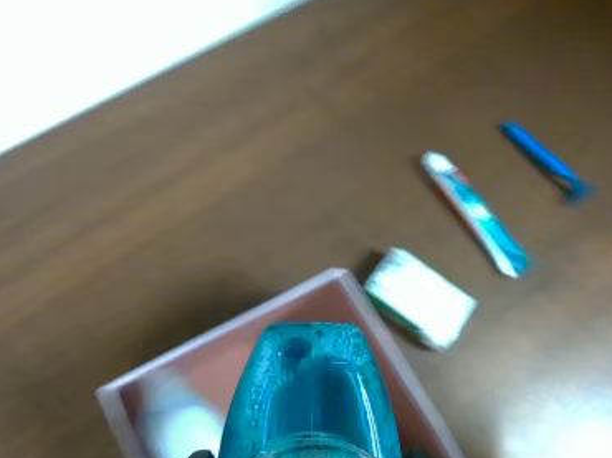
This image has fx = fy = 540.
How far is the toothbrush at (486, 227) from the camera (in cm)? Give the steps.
Physical span ≈ 15.2 cm
Endpoints: (431, 153), (521, 273)
Span in the image = √((521 - 431)² + (273 - 153)²) = 150 px
Depth = focal length · physical span / span in the image = 540 · 15.2 / 150 = 54.7 cm
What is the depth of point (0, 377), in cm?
43.3
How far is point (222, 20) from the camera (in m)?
0.560
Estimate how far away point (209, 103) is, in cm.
55.2
